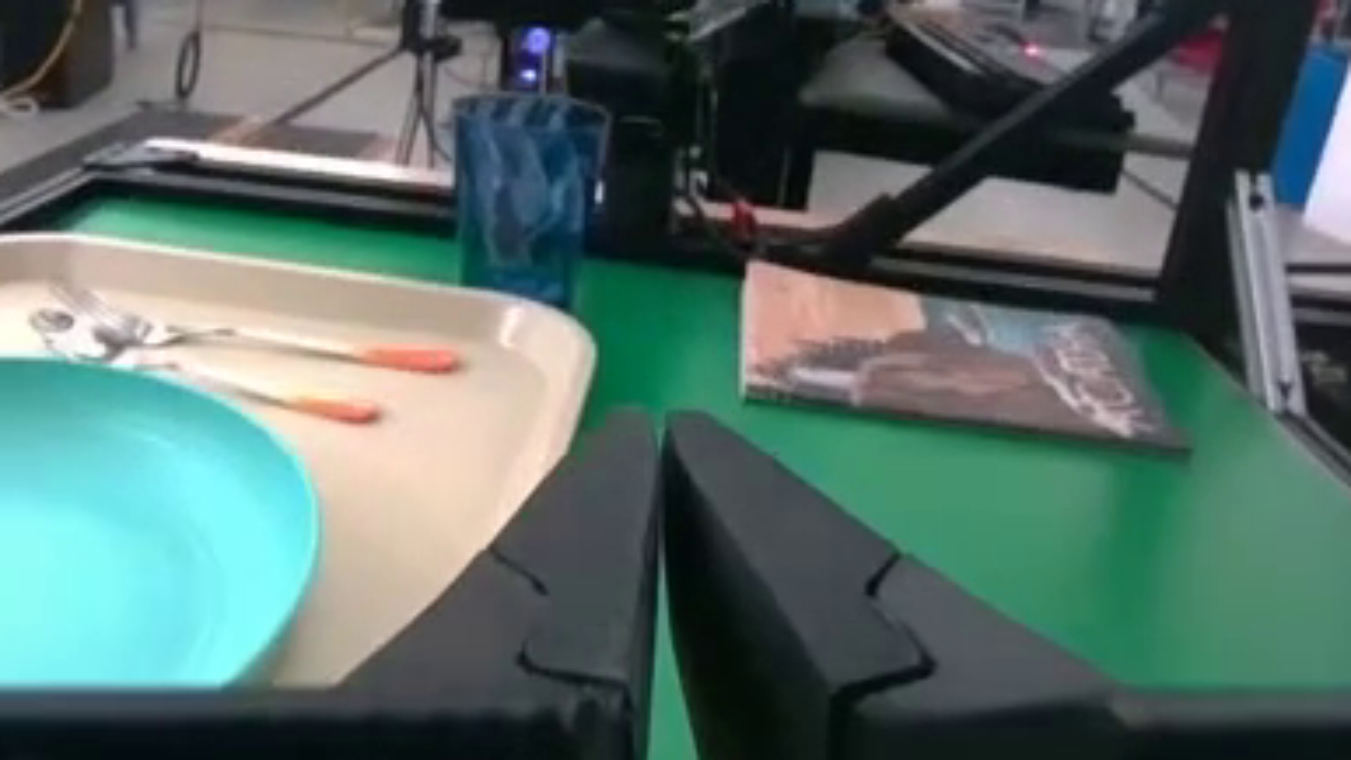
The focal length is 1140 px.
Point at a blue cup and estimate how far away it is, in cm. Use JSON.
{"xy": [530, 138], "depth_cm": 59.8}
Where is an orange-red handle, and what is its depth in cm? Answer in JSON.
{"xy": [390, 355], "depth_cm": 56.1}
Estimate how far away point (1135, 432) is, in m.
0.55
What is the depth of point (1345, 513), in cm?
50.5
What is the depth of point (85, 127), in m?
4.21
